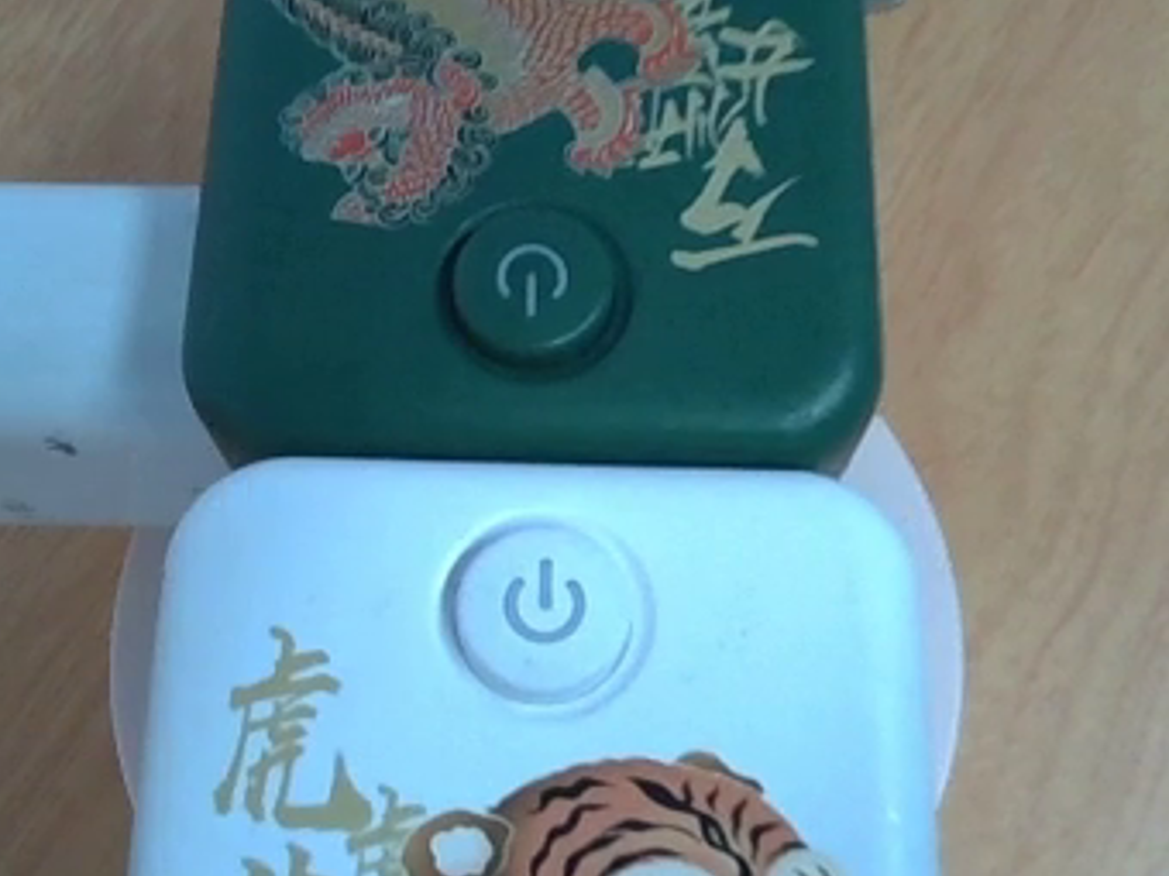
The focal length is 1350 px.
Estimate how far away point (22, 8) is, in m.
0.215
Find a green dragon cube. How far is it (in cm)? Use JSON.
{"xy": [544, 159], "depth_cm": 10.9}
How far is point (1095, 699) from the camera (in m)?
0.186
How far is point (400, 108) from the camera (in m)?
0.111
